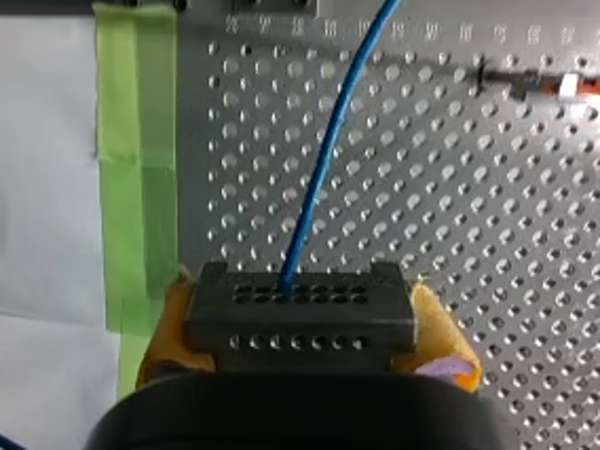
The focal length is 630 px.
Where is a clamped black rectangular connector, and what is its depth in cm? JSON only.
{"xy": [332, 326], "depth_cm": 12.2}
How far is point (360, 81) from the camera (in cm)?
39.0
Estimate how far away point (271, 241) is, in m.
0.419
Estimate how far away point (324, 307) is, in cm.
12.6
